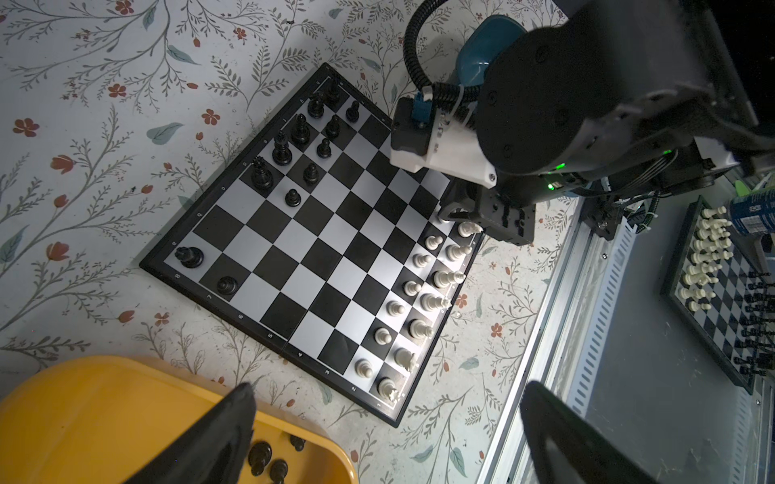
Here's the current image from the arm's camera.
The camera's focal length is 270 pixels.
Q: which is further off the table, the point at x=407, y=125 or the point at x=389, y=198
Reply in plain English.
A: Of the point at x=407, y=125 and the point at x=389, y=198, the point at x=407, y=125 is higher.
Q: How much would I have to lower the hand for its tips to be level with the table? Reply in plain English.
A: To bring its tips level with the table, the hand must descend 21.3 centimeters.
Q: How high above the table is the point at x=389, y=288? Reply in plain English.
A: Measured up from the table, the point at x=389, y=288 is at 1.6 centimeters.
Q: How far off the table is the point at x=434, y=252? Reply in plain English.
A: The point at x=434, y=252 is 1.6 centimeters above the table.
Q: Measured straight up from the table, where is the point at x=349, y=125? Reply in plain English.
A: The point at x=349, y=125 is 1.6 centimeters above the table.
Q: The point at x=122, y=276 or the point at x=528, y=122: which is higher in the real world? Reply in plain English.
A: The one that's higher is the point at x=528, y=122.
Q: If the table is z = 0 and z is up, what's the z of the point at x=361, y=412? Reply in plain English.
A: Measured up from the table, the point at x=361, y=412 is at 0.0 centimeters.
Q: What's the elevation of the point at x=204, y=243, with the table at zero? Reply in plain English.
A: Measured up from the table, the point at x=204, y=243 is at 1.6 centimeters.
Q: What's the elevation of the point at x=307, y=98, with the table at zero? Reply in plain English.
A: Relative to the table, the height of the point at x=307, y=98 is 1.6 centimeters.
